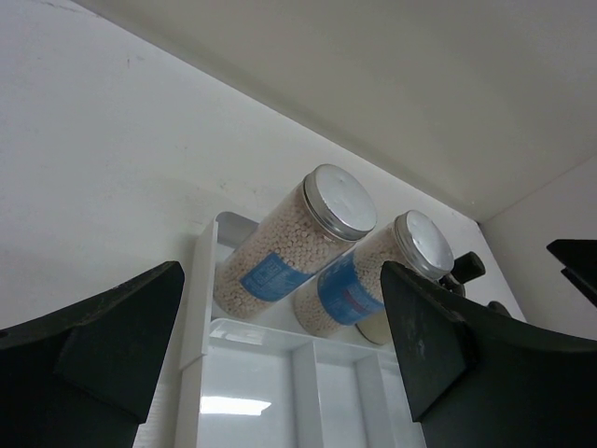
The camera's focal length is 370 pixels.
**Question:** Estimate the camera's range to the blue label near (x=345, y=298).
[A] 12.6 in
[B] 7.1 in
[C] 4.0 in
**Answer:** [A] 12.6 in

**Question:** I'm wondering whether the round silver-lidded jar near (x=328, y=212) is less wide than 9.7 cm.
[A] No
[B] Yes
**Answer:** [B] Yes

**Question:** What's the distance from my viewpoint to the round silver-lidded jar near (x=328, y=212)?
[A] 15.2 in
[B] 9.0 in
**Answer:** [B] 9.0 in

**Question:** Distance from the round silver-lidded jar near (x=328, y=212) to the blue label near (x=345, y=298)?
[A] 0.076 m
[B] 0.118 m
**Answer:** [B] 0.118 m

